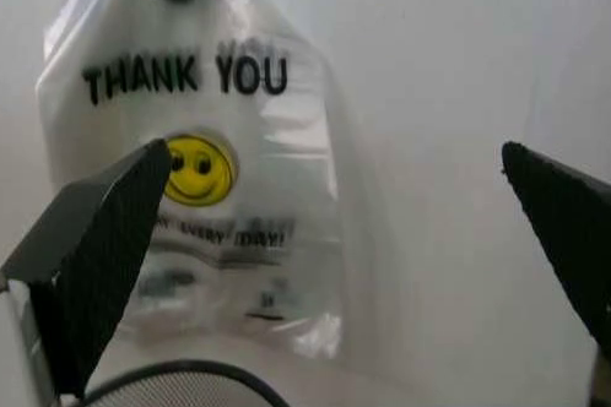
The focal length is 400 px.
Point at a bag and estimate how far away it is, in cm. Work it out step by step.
Pixel: (165, 48)
Endpoints: (42, 124), (326, 94)
Apparent span = sqrt((326 - 42)**2 + (124 - 94)**2) = 286 px
True span ~ 29.0 cm
Depth = focal length * true span / apparent span = 400 * 29.0 / 286 = 40.6 cm
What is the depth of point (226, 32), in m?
0.415
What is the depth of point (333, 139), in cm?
46.2
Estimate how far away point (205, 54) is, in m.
0.430
